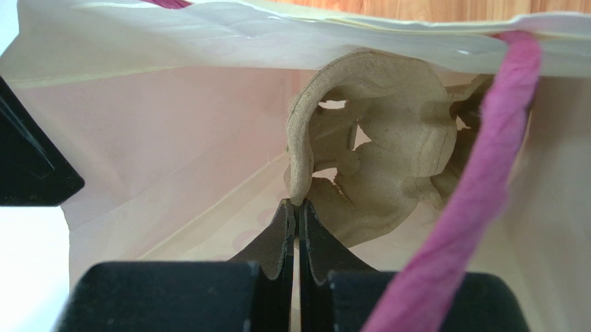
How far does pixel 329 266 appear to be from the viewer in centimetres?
7.2

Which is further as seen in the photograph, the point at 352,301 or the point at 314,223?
the point at 314,223

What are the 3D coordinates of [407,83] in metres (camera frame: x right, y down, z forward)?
(0.045, -0.036, 0.124)

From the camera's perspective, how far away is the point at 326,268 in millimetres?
70

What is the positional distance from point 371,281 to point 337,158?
4.85 inches

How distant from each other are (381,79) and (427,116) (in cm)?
3.6

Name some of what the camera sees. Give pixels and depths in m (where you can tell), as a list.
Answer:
- pink handle (475, 201)
- grey pulp cup carrier (378, 139): 0.151 m
- bag (152, 139)

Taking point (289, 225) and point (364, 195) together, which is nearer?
point (289, 225)

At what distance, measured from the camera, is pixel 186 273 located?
3.3 centimetres

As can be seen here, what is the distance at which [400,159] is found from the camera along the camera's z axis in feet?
0.490

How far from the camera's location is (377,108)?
144mm

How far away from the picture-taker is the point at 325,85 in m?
0.109

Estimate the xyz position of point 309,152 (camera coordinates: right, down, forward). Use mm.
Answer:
(4, -7, 123)

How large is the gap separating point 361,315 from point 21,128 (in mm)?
107

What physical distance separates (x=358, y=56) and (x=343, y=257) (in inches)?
2.78

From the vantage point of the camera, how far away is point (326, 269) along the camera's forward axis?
6.9 centimetres

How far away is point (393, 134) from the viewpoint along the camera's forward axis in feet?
0.478

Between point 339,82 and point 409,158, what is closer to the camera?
point 339,82
